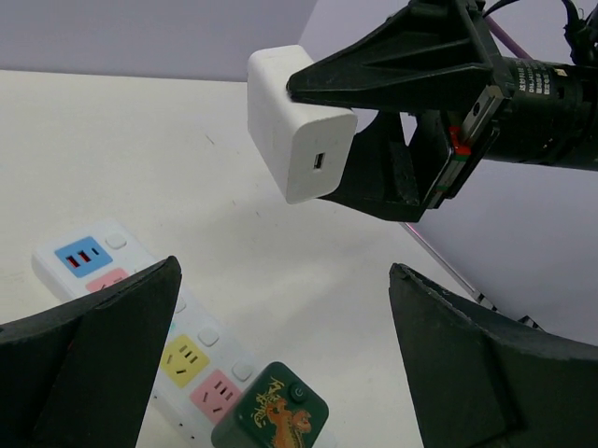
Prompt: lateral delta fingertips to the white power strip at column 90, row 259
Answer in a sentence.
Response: With respect to the gripper tips, the lateral displacement of the white power strip at column 90, row 259 is 17.7 cm left.

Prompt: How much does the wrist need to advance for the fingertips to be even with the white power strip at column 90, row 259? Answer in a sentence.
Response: The axial distance from the jaws to the white power strip at column 90, row 259 is 9.7 cm.

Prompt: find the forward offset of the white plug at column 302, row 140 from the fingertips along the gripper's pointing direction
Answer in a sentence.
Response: The forward distance from the fingertips along the approach axis to the white plug at column 302, row 140 is 4.9 cm.

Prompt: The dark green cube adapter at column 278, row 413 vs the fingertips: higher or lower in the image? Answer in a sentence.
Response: In the image, the dark green cube adapter at column 278, row 413 appears lower than the fingertips.

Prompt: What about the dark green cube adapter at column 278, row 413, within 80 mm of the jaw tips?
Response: no

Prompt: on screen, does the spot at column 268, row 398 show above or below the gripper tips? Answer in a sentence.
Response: In the shot, the spot at column 268, row 398 is below the gripper tips.

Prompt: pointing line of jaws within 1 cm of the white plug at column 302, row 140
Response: no

